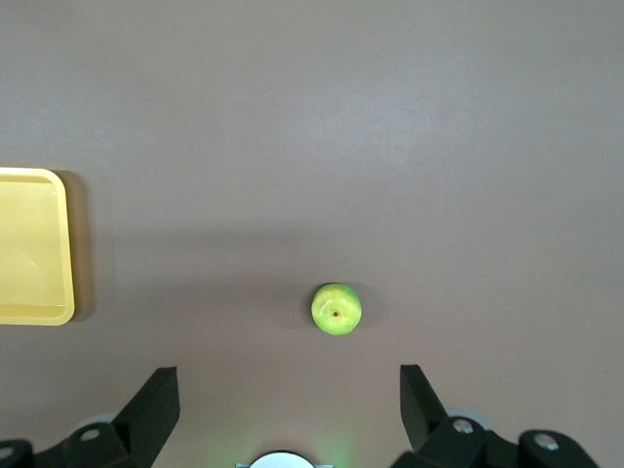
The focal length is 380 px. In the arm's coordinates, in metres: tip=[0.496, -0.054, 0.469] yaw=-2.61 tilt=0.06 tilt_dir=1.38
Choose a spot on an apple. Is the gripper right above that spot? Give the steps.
Apple: at (336, 307)
Going straight down, the gripper lands at: (315, 226)
Error right in the picture ≈ 0.033 m
Error up in the picture ≈ -0.120 m
Picture right, in the arm's axes = (cos(yaw), sin(yaw)) = (cos(-2.61), sin(-2.61)) = (-0.862, -0.507)
Picture up, in the arm's axes = (-sin(yaw), cos(yaw)) = (0.507, -0.862)
Move = error right × picture right + error up × picture up = 0.033 × (-0.862, -0.507) + (-0.120) × (0.507, -0.862) = (-0.089, 0.087) m
Goal = tip + move = (0.496, -0.054) + (-0.089, 0.087) = (0.407, 0.033) m
Length of the move = √((-0.089)² + 0.087²) = 0.124 m
Lined up (within 0.02 m)? 0.124 ≥ 0.02, so no
